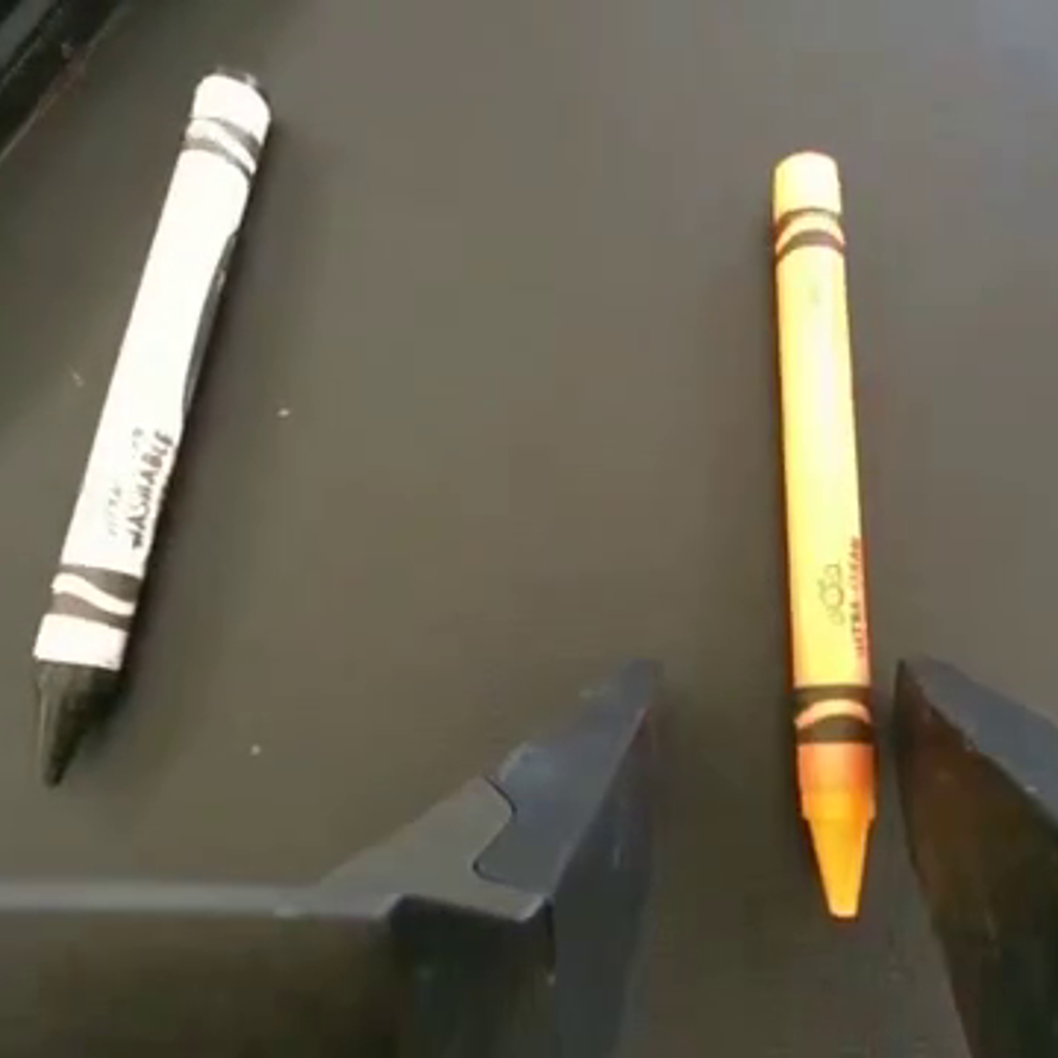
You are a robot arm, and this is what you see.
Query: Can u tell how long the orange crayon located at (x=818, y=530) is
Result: Estimated 94 millimeters.
